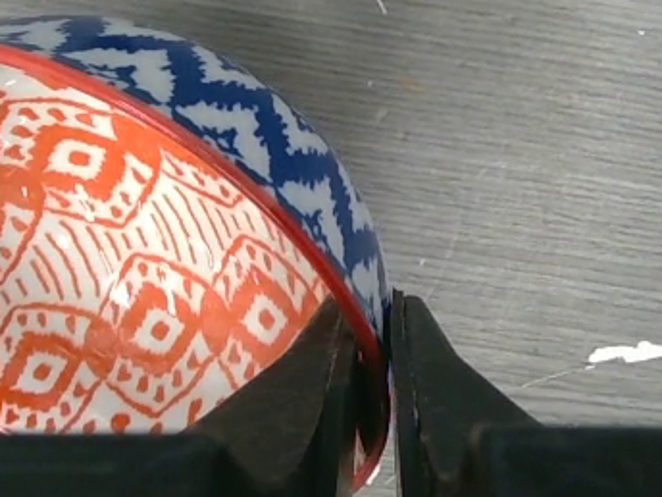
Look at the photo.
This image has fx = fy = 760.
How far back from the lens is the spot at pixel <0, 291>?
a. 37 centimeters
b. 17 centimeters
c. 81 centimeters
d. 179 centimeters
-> b
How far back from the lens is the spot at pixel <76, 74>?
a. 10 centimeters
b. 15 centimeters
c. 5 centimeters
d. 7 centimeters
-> a
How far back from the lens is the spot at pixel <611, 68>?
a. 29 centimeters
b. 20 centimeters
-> b
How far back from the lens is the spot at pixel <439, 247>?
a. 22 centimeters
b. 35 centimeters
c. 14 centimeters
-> a
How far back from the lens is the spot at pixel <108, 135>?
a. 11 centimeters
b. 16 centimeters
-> b
